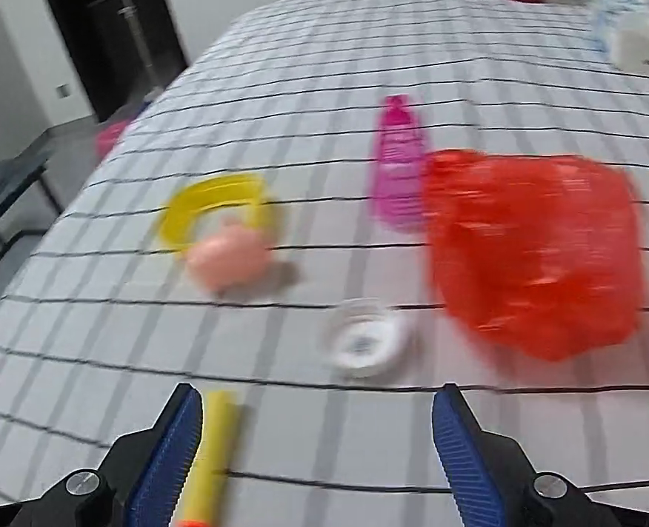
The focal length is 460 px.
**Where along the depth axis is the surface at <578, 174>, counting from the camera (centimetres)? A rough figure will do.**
16 centimeters

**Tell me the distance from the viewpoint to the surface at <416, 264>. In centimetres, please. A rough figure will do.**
25 centimeters

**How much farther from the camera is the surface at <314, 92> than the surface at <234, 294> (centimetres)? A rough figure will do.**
19 centimeters

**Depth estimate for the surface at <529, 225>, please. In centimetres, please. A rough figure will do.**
16 centimeters

